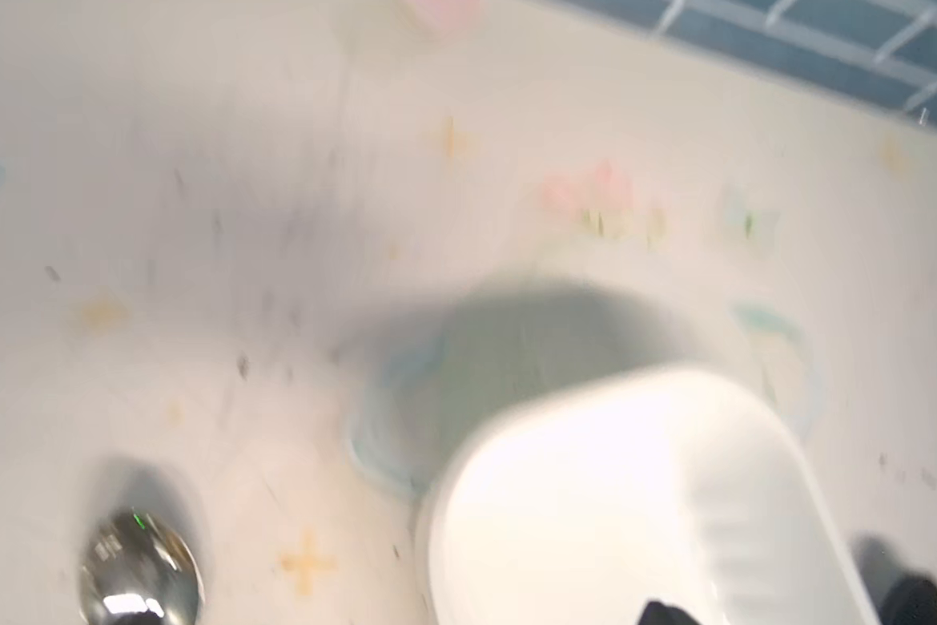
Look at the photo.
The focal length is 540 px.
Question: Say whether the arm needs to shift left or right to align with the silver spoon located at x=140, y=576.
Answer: Left

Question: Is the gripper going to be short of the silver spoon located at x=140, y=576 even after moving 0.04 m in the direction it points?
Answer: Yes

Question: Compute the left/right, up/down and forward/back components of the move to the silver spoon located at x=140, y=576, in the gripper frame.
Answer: Left 0.092 m, then down 0.078 m, then forward 0.066 m

